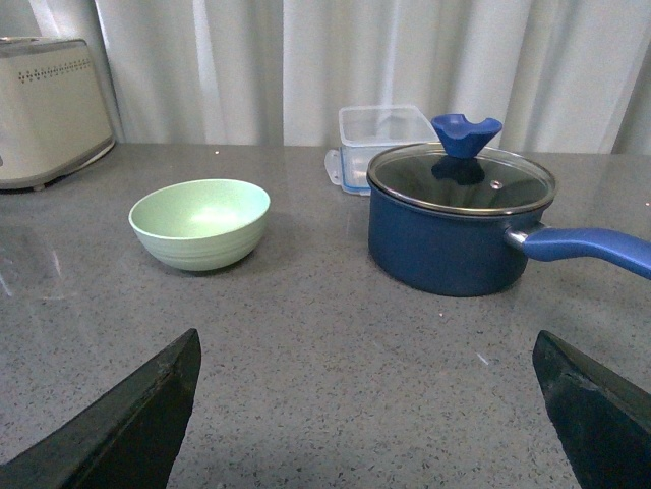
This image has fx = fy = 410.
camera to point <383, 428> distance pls 25.2 centimeters
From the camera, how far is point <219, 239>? 35.2 centimeters
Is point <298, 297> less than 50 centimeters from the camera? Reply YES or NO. YES
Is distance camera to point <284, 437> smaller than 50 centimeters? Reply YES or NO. YES
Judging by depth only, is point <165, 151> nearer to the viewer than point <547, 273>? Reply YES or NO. NO
